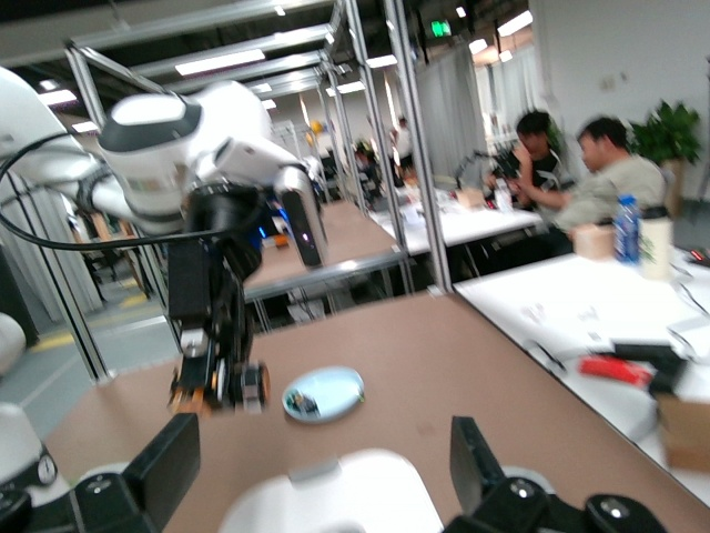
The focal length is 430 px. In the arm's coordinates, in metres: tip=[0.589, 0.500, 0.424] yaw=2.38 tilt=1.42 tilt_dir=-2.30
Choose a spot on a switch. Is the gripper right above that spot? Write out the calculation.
Switch: at (222, 384)
Spot straight below the gripper: below the picture
Error right in the picture ≈ -0.125 m
Error up in the picture ≈ 0.192 m
Picture right, in the arm's axes = (cos(yaw), sin(yaw)) = (cos(2.38), sin(2.38)) = (-0.724, 0.690)
Picture up, in the arm's axes = (-sin(yaw), cos(yaw)) = (-0.690, -0.724)
Move = error right · picture right + error up · picture up = -0.125 · (-0.724, 0.690) + 0.192 · (-0.690, -0.724) = (-0.042, -0.225) m
Goal = tip + move = (0.589, 0.500) + (-0.042, -0.225) = (0.547, 0.275) m
Distance to move = √((-0.042)² + (-0.225)²) = 0.229 m
Lined up (within 0.02 m)? 0.229 ≥ 0.02, so no
